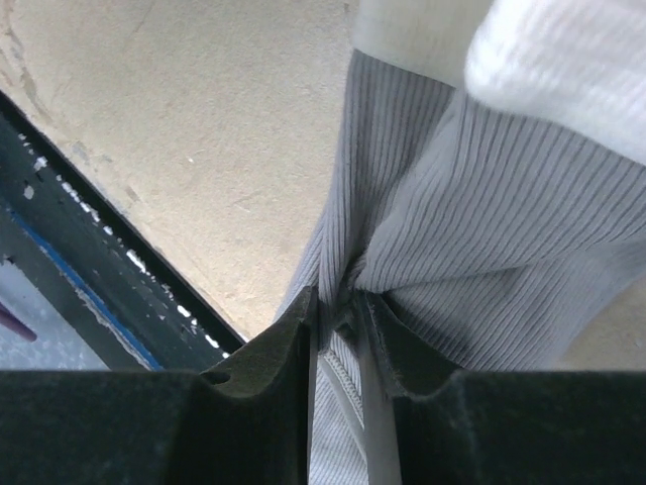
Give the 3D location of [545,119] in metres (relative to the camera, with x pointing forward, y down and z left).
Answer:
(0.090, -0.026, -0.047)

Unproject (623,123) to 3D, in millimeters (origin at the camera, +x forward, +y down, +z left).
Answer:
(83, -23, -59)

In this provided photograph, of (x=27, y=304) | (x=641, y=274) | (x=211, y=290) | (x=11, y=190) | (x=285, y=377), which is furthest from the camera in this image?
(x=27, y=304)

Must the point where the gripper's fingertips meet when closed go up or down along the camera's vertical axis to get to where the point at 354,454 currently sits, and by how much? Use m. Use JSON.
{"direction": "down", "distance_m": 0.070}

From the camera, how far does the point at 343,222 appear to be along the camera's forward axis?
0.126 meters

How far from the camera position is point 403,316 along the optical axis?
0.130m

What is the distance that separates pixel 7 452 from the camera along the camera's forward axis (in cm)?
3.2

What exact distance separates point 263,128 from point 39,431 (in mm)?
129

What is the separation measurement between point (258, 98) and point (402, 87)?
0.056 meters

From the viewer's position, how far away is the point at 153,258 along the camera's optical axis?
0.731 feet

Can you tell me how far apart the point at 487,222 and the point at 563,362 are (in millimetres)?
53

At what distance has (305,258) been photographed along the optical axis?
6.00 inches

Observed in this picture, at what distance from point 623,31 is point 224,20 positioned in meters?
0.111

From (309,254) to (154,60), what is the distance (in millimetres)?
93

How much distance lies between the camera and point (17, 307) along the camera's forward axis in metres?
0.341

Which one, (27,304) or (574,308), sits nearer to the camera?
(574,308)

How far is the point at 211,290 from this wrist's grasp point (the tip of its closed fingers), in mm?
82

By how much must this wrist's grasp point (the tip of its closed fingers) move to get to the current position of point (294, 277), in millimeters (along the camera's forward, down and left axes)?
(14, -5, 16)

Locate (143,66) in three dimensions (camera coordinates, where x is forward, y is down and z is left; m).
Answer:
(0.169, -0.066, 0.067)

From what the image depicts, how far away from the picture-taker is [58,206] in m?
0.247

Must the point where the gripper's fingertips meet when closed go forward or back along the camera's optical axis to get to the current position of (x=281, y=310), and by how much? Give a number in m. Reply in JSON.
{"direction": "forward", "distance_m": 0.027}

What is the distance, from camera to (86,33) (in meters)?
0.179

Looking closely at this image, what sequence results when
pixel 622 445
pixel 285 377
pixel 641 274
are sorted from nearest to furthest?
pixel 622 445, pixel 285 377, pixel 641 274

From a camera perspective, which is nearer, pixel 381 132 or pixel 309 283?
pixel 381 132

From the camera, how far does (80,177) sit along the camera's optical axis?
23.2cm

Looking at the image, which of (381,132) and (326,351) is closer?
(381,132)

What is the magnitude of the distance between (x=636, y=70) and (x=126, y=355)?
280 mm
